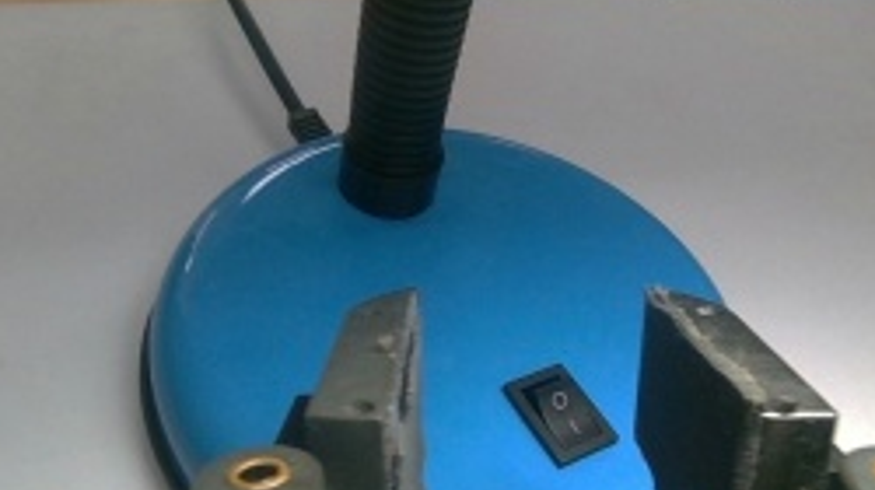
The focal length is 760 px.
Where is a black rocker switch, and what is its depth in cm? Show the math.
Location: (561, 414)
Endpoints: (531, 375), (589, 454)
Span in pixels = sqrt((589 - 531)**2 + (454 - 375)**2) = 98 px
Actual span ~ 2.0 cm
Distance = focal length * actual span / span in pixels = 760 * 2.0 / 98 = 15.5 cm
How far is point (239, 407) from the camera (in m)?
0.145
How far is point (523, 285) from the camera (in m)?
0.176
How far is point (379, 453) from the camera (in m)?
0.078
